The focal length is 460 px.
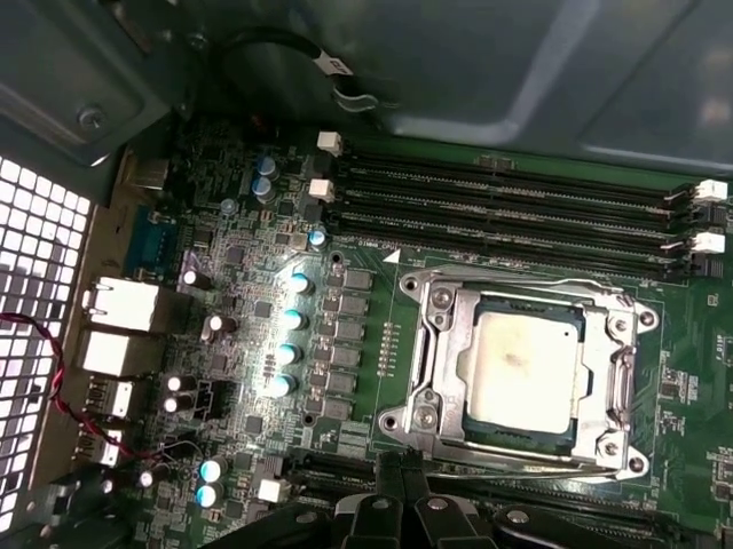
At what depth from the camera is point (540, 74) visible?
0.15 m

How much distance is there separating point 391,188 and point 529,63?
0.07 meters

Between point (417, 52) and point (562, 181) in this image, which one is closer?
point (417, 52)

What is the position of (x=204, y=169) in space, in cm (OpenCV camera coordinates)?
(-7.1, -4.9, 20.0)

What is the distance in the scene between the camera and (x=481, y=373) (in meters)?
0.17

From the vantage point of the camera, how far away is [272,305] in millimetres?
188

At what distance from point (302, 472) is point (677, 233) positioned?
0.568ft

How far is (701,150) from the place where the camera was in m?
0.17

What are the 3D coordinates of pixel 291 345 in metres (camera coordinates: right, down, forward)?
(-0.029, 0.026, 0.180)

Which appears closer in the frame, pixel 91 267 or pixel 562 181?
pixel 91 267

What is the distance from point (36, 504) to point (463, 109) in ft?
0.69

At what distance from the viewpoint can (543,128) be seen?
174 mm

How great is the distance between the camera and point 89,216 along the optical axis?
16.0 cm

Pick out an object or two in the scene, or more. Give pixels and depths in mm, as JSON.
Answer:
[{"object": "green motherboard", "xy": [378, 342], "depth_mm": 184}]

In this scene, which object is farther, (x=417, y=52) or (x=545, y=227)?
(x=545, y=227)

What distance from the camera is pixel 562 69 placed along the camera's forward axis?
0.14 meters

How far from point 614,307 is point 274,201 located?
0.476ft

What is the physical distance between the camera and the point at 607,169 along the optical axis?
7.33 inches
